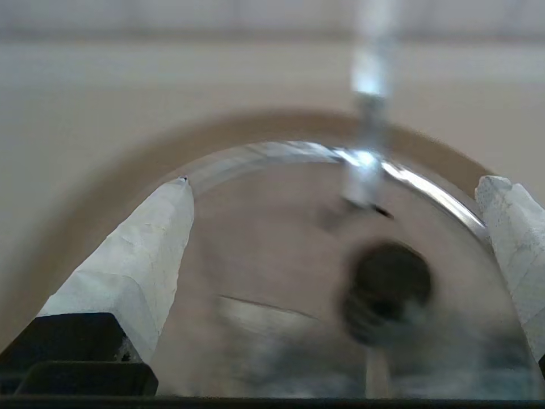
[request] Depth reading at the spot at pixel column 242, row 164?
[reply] 254 millimeters
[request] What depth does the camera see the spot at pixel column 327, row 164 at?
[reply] 255 millimeters
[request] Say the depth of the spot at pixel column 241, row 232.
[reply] 227 millimeters
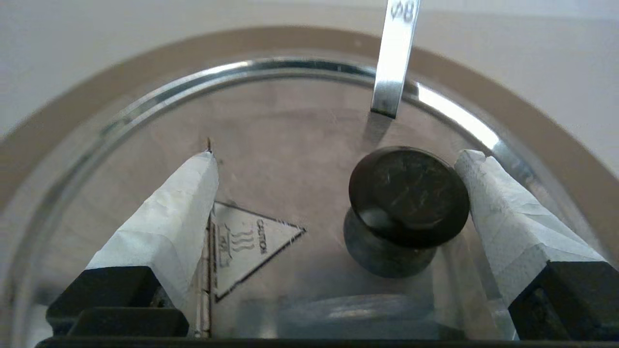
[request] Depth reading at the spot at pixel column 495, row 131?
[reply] 177 millimeters
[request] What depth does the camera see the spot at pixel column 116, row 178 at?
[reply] 151 millimeters
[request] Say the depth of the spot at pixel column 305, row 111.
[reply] 188 millimeters
